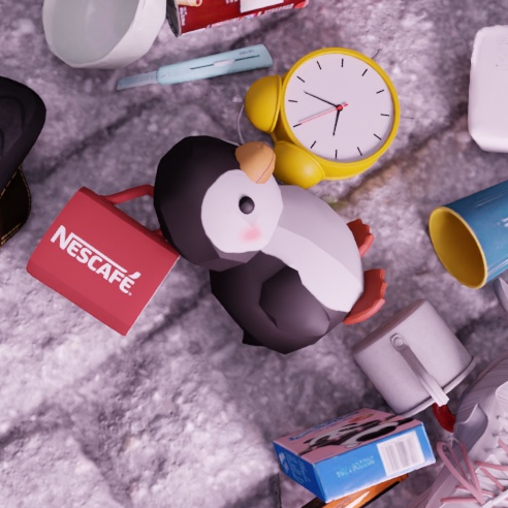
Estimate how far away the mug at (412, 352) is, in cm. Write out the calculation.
Endpoints: (384, 324), (446, 403)
Real span ~ 8.3 cm
Apparent span = sqrt((446 - 384)**2 + (403 - 324)**2) = 100 px
Focal length ~ 950 px
Distance from the camera = focal length * real span / apparent span = 950 * 8.3 / 100 = 78.9 cm
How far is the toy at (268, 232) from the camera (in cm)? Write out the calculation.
Endpoints: (180, 139), (327, 335)
Real span ~ 19.2 cm
Apparent span = sqrt((327 - 180)**2 + (335 - 139)**2) = 245 px
Distance from the camera = focal length * real span / apparent span = 950 * 19.2 / 245 = 74.4 cm
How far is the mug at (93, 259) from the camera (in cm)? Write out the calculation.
Endpoints: (152, 186), (74, 304)
Real span ~ 11.6 cm
Apparent span = sqrt((152 - 74)**2 + (304 - 186)**2) = 141 px
Distance from the camera = focal length * real span / apparent span = 950 * 11.6 / 141 = 78.2 cm
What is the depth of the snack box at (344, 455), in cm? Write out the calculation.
Endpoints: (282, 473), (423, 424)
Real span ~ 11.7 cm
Apparent span = sqrt((423 - 282)**2 + (473 - 424)**2) = 149 px
Distance from the camera = focal length * real span / apparent span = 950 * 11.7 / 149 = 74.6 cm
